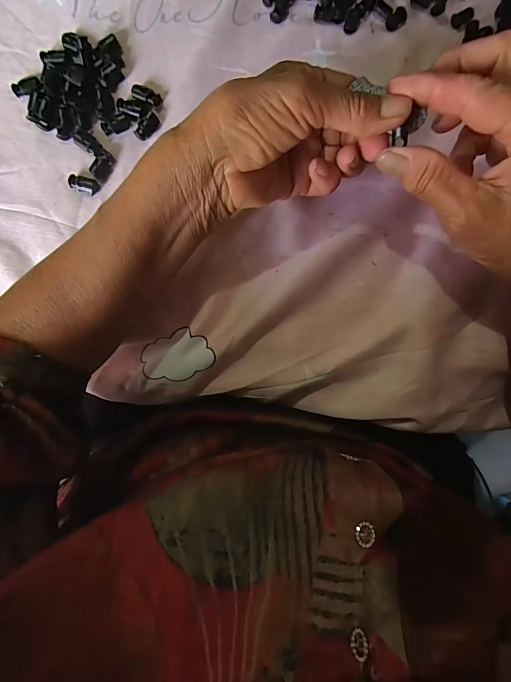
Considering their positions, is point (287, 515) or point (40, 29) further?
point (40, 29)

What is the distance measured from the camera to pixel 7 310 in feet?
0.684

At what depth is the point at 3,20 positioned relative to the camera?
27.2cm

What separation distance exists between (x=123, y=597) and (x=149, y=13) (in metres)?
0.375

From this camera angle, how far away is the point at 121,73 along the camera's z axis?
0.268 m

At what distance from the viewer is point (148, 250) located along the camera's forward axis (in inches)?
8.26

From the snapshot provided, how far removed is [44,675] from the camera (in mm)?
114

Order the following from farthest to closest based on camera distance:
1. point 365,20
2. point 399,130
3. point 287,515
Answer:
1. point 365,20
2. point 399,130
3. point 287,515

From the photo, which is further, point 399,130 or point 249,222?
point 249,222

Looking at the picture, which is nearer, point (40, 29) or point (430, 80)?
point (430, 80)

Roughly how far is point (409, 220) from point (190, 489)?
0.234 meters

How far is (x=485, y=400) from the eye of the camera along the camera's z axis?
0.279m

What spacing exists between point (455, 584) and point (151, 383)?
8.99 inches

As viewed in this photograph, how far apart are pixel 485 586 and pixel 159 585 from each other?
15.6cm

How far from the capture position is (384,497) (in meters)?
0.179

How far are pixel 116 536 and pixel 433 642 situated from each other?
0.510 feet

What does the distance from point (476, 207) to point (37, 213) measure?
1.000 ft

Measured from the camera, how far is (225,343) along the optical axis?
0.870 feet

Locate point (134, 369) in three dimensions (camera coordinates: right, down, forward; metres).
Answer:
(-0.099, 0.023, 0.285)

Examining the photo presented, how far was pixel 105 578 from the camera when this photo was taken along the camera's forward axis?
140 millimetres

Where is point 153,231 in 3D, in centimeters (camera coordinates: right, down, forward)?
(-6.0, -6.4, 20.5)

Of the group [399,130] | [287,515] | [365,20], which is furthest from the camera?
[365,20]

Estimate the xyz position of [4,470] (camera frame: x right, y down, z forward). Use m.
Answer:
(-0.124, 0.064, 0.172)
